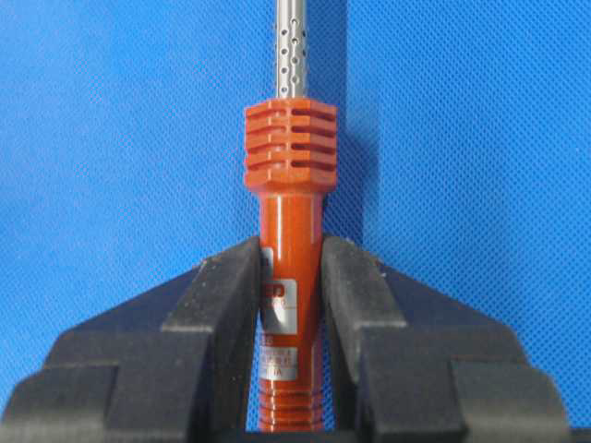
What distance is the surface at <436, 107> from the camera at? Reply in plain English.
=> By my estimate, the surface at <436, 107> is 160 mm from the camera.
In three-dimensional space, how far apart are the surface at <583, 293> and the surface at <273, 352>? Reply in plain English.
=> A straight line from the surface at <583, 293> to the surface at <273, 352> would be 78 mm long.
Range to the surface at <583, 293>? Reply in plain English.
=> The surface at <583, 293> appears at a camera distance of 148 mm.
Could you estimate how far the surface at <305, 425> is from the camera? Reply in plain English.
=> From where the picture was taken, the surface at <305, 425> is about 143 mm away.
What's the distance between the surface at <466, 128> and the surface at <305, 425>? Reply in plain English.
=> A straight line from the surface at <466, 128> to the surface at <305, 425> would be 86 mm long.
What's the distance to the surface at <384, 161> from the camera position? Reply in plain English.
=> The z-distance from the camera to the surface at <384, 161> is 160 mm.
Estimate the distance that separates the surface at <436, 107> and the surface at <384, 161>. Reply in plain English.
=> A straight line from the surface at <436, 107> to the surface at <384, 161> would be 20 mm long.
